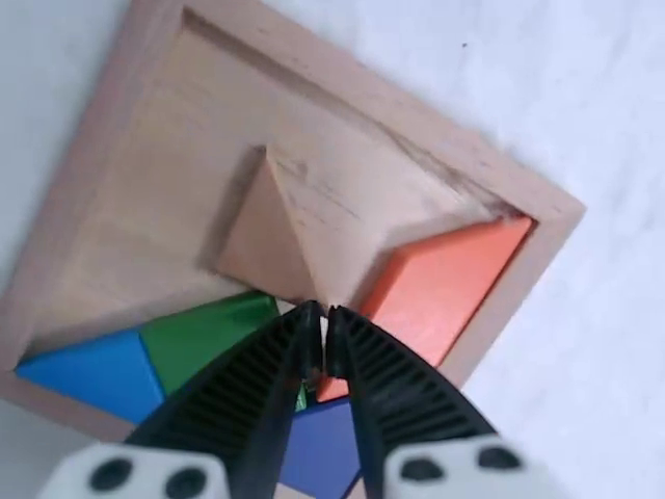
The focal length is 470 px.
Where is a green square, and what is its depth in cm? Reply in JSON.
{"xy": [183, 340], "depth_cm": 12.0}
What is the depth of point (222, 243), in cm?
12.0
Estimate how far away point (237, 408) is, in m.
0.09
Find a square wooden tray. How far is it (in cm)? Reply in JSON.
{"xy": [209, 80], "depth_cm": 10.9}
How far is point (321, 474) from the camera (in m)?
0.14
